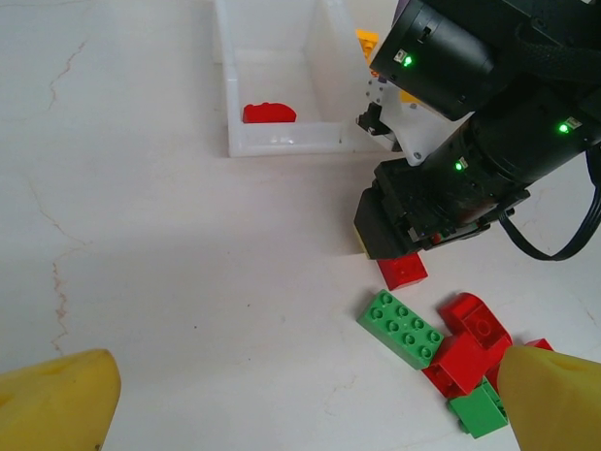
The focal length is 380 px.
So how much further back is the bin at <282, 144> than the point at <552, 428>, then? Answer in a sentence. Measured from the camera, the bin at <282, 144> sits behind the point at <552, 428> by 27.0 centimeters.
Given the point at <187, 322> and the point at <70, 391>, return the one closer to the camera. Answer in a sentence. Out of the point at <187, 322> and the point at <70, 391>, closest to the camera is the point at <70, 391>.
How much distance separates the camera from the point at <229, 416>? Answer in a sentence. The camera is separated from the point at <229, 416> by 27.1 centimeters.
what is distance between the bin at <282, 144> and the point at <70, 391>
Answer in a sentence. The 3D distance between the bin at <282, 144> and the point at <70, 391> comes to 29.0 centimeters.
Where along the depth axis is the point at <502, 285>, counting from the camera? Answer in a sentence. The picture puts the point at <502, 285> at a depth of 36.7 centimeters.
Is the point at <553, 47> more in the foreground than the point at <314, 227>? yep
